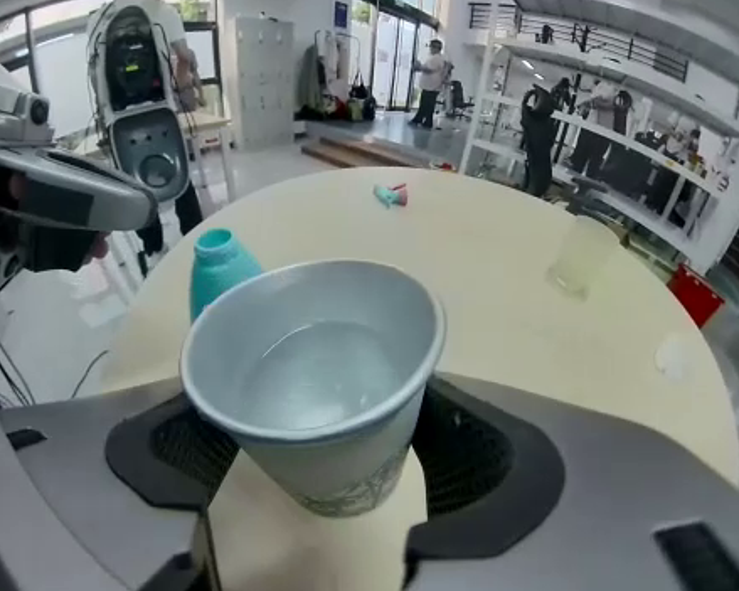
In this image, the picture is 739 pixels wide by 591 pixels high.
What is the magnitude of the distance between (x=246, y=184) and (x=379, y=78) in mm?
3960

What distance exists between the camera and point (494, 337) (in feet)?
0.929

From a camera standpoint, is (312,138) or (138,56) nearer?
(138,56)

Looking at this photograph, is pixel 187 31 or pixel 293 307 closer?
pixel 293 307

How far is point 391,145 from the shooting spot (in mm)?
2830

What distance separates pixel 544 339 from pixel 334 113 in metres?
4.588

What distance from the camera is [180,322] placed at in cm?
23.2

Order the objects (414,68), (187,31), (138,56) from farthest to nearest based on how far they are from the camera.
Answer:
(414,68) > (187,31) > (138,56)

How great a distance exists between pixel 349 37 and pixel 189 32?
8.161 ft

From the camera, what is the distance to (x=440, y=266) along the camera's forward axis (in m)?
0.363

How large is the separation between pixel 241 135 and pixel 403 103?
3.930 m

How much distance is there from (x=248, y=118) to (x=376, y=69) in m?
2.983

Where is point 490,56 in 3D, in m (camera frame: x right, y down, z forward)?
(0.911, -1.553, 1.216)

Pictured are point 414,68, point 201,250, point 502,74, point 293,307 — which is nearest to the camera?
point 293,307

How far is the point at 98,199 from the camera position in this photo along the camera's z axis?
8.0 cm

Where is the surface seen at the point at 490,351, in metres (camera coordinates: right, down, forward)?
(0.130, 0.062, 0.270)

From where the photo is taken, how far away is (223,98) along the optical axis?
2.642m

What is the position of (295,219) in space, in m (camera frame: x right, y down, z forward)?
(-0.126, -0.129, 0.408)

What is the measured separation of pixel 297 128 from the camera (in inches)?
137.35

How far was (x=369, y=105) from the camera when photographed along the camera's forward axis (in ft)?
12.429

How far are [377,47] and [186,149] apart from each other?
16.420ft

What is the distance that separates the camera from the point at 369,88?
3.898 m

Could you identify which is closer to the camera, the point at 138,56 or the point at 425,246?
the point at 425,246
